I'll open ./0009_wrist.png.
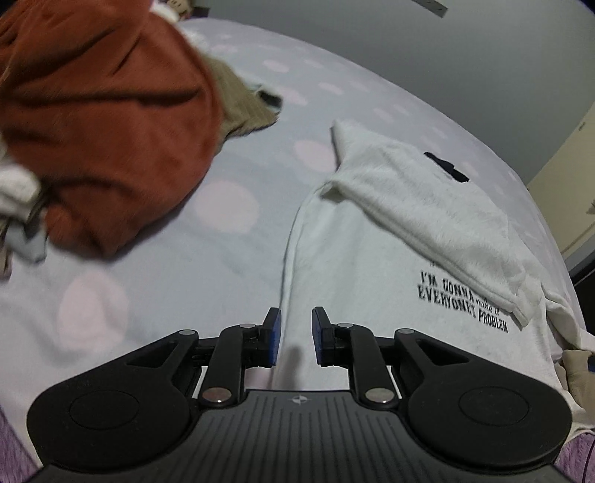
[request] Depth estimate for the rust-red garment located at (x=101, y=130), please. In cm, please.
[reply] 16
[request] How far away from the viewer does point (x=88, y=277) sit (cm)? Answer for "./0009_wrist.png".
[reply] 17
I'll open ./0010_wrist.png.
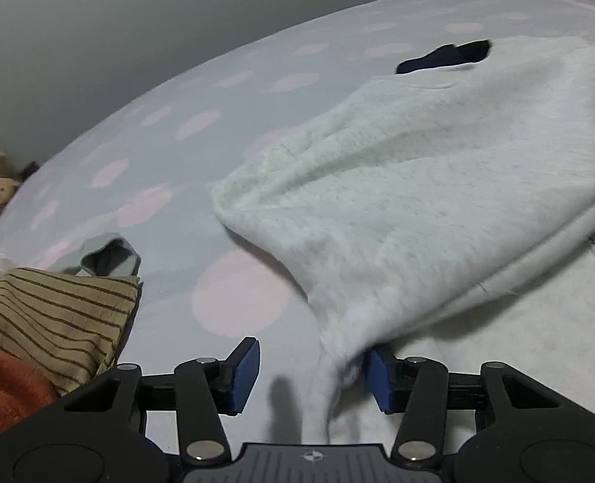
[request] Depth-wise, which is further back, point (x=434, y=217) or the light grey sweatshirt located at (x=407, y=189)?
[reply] light grey sweatshirt located at (x=407, y=189)
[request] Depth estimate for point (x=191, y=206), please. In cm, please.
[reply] 29
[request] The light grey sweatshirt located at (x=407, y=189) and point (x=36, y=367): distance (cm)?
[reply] 25
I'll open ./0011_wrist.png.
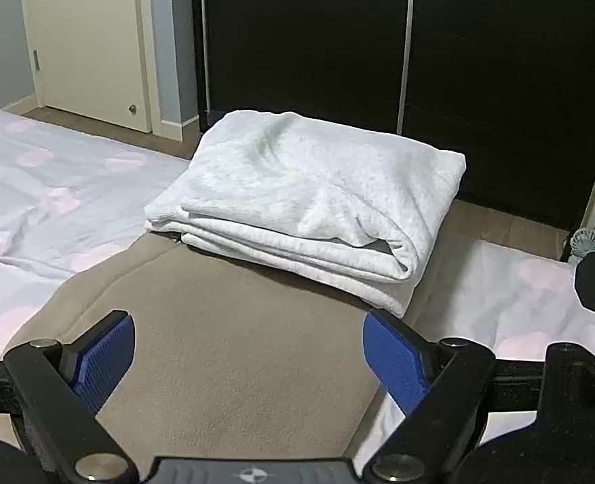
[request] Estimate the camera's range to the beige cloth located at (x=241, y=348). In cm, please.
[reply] 38
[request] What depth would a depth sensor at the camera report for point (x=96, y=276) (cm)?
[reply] 42
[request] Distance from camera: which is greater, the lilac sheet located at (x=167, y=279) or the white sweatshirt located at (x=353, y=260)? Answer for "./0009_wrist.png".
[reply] white sweatshirt
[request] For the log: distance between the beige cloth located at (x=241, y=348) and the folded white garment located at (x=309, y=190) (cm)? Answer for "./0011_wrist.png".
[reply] 15
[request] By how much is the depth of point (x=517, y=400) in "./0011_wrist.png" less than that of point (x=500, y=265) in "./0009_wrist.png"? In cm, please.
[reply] 25
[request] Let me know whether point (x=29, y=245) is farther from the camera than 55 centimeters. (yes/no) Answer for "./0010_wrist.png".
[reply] No.
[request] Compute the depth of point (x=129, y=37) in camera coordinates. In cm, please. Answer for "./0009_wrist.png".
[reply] 16
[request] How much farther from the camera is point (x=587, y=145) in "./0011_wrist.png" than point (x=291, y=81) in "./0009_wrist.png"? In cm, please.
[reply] 70
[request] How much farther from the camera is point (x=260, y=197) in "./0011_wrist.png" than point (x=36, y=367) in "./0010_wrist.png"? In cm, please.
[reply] 26
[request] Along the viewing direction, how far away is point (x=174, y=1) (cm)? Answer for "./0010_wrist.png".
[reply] 115
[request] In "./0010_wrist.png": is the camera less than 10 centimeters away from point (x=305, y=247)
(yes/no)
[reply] No.
